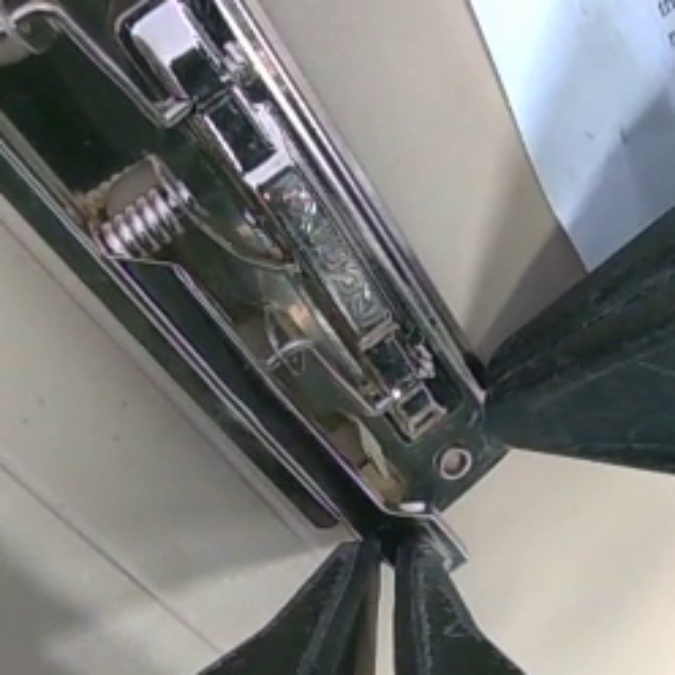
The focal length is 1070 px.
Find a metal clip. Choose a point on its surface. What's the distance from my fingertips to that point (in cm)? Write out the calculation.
Where the fingertips would meet: pixel (381, 566), depth ~ 14.9 cm
Metal clip: pixel (80, 31), depth ~ 10.9 cm
Forward = object depth - fingertip depth = 10.9 - 14.9 = -4.0 cm
Right of the fingertips ~ -2.9 cm
Down from the fingertips ~ -6.0 cm
Straight-line distance = sqrt(forward**2 + right**2 + down**2) = sqrt((-4.0)**2 + (-2.9)**2 + (-6.0)**2) = 7.8 cm
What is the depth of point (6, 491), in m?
0.131
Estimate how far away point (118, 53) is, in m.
0.112
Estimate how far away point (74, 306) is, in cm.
12.4
